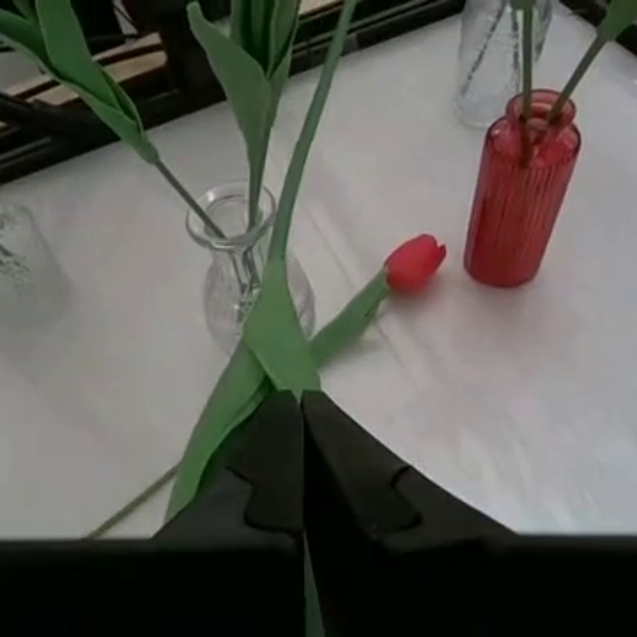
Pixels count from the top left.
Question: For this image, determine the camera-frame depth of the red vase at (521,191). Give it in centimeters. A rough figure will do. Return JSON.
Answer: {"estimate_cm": 33}

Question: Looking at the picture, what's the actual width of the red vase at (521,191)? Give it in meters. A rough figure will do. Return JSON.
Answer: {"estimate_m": 0.05}

